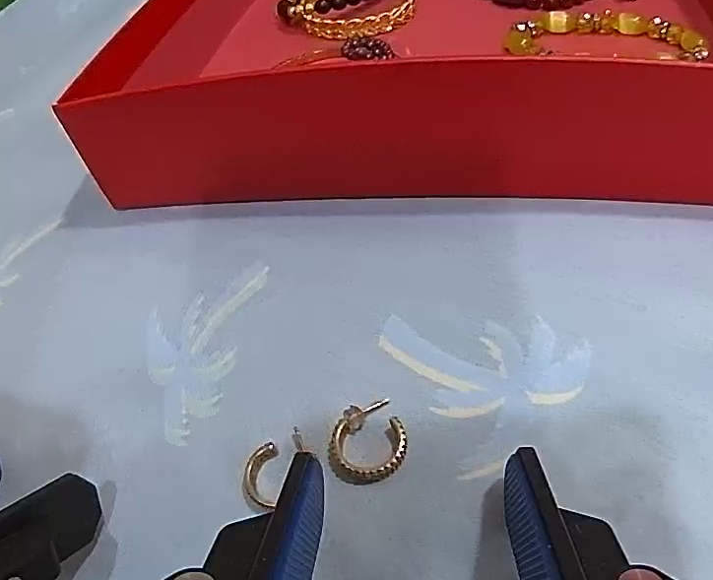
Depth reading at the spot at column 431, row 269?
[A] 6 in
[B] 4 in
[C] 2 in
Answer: A
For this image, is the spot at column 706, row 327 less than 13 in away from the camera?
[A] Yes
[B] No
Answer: A
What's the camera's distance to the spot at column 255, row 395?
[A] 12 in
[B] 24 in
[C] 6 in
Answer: C
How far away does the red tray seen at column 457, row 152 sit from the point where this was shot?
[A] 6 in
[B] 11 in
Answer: A
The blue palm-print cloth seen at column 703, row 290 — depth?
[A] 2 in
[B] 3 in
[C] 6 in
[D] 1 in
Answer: C
